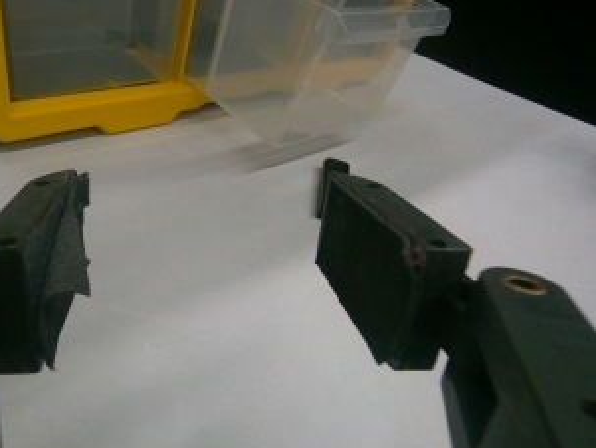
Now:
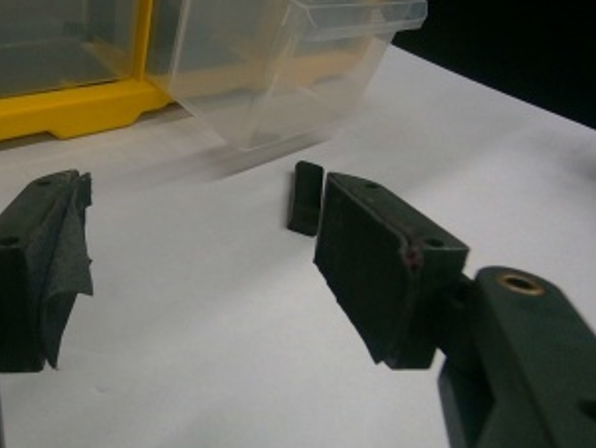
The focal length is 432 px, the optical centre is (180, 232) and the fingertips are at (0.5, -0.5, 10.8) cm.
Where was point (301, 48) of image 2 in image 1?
[331, 53]
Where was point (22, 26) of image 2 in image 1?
[77, 32]
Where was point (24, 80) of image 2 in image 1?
[77, 80]
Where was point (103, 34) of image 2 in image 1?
[145, 40]
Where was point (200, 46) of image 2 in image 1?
[234, 52]
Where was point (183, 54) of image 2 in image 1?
[221, 58]
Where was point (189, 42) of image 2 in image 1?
[226, 47]
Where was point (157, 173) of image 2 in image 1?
[195, 166]
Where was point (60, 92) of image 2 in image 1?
[107, 91]
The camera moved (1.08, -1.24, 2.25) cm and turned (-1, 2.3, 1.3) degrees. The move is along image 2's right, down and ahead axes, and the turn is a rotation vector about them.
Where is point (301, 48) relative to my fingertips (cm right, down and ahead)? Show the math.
Same point in image 1: (331, 53)
Lens distortion: small
Without the rotation = (331, 53) rotated by (1, -2.3, -1.3) degrees = (309, 43)
Disparity in x = 309 - 301 = 8 px, too small to triangulate
Depth ≈ 20.7 cm
Right of the camera = (x - centre x) × depth / focal length = (301 - 180) × 20.7 / 432 = 5.8 cm
Down from the camera = (y - centre y) × depth / focal length = (48 - 232) × 20.7 / 432 = -8.8 cm
Offset = (right, down, depth) - fingertips = (5.8, -8.8, 20.7) - (0.5, -0.5, 10.8) = (5.3, -8.3, 9.9) cm
Between the fingers? no
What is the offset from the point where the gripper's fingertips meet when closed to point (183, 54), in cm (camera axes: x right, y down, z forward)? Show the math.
Same point in image 1: (221, 58)
Lens distortion: small
Without the rotation = (221, 58) rotated by (1, -2.3, -1.3) degrees = (200, 49)
Disparity in x = 200 - 183 = 17 px
Pixels from centre = 200 - 180 = 20 px
Depth = (focal length × move right - pixels from centre × move ahead) / disparity = (432 × 1.08 - 20 × 2.25) / 17 = (466.56 - 45) / 17 = 421.56 / 17 = 24.8 cm
Right of the camera = (x - centre x) × depth / focal length = (183 - 180) × 24.8 / 432 = 0.2 cm
Down from the camera = (y - centre y) × depth / focal length = (54 - 232) × 24.8 / 432 = -10.2 cm
Offset = (right, down, depth) - fingertips = (0.2, -10.2, 24.8) - (0.5, -0.5, 10.8) = (-0.3, -9.7, 14.0) cm
Between the fingers? no
